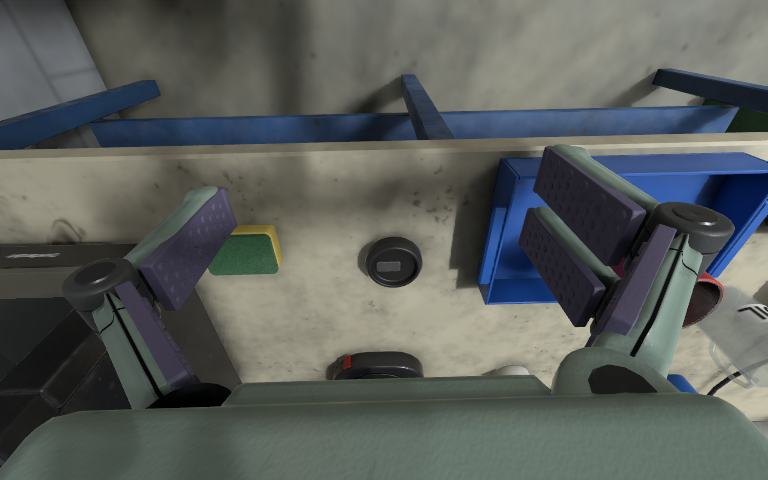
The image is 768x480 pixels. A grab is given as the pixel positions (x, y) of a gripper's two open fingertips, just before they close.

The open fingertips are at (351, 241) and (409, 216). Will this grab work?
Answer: No

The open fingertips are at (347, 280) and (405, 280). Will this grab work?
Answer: No

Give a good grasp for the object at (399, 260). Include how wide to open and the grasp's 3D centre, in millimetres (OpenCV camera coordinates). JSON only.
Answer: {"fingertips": [[362, 258], [424, 253]], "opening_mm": 90, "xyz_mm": [14, 23, 466]}

